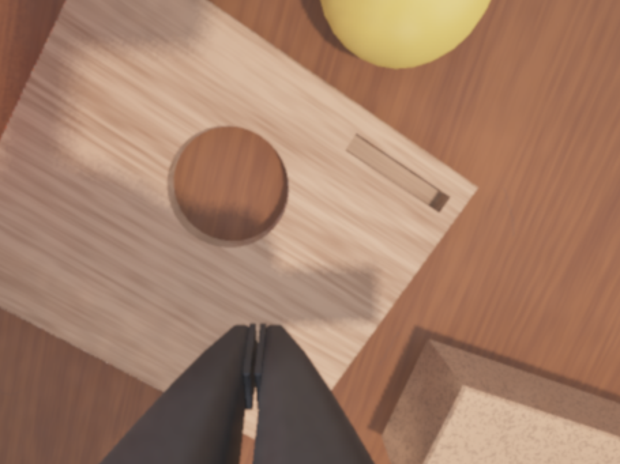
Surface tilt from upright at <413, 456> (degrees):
0
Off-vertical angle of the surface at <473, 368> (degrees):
0
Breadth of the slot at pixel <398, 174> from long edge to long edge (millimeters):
6
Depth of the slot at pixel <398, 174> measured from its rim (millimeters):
7
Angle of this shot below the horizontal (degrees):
78
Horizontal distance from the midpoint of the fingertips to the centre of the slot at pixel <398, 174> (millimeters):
56
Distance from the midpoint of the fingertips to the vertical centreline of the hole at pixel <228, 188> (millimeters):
35
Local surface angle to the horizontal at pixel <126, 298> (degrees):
0
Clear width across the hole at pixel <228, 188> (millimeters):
36
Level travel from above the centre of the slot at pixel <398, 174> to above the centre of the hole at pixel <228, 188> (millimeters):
51
